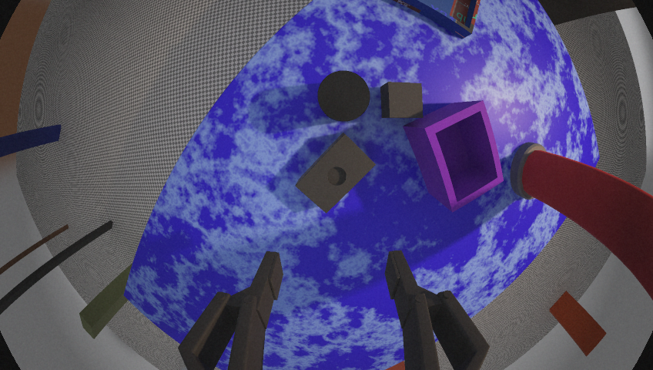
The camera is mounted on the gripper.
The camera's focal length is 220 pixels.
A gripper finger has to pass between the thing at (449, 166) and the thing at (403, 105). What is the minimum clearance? 0.004 m
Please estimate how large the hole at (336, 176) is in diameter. 0.020 m
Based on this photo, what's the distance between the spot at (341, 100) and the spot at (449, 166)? 0.162 m
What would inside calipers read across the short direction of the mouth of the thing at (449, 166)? 0.059 m
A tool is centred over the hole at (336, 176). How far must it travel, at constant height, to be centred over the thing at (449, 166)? 0.137 m
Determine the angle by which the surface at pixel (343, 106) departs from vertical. 90°
